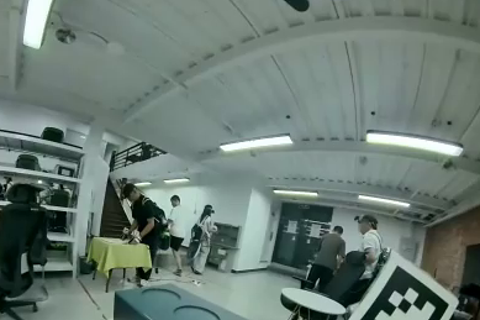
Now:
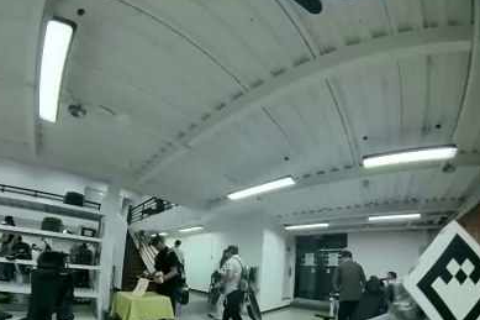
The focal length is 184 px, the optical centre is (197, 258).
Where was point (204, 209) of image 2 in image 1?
[193, 160]
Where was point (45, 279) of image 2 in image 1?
[14, 215]
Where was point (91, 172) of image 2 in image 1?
[74, 108]
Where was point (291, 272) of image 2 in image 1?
[272, 237]
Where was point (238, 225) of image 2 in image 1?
[226, 182]
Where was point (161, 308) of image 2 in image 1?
[138, 256]
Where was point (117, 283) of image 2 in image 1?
[95, 231]
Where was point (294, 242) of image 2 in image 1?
[279, 208]
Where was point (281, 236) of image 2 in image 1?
[268, 199]
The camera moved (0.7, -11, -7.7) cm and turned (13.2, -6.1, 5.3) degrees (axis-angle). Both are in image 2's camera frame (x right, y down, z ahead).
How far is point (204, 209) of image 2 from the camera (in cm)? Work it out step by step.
Same point in image 1: (193, 160)
Lens distortion: too large to triangulate
Depth ≈ 460.8 cm
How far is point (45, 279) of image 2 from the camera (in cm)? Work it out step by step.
Same point in image 1: (14, 215)
Lens distortion: too large to triangulate
Depth ≈ 121.1 cm
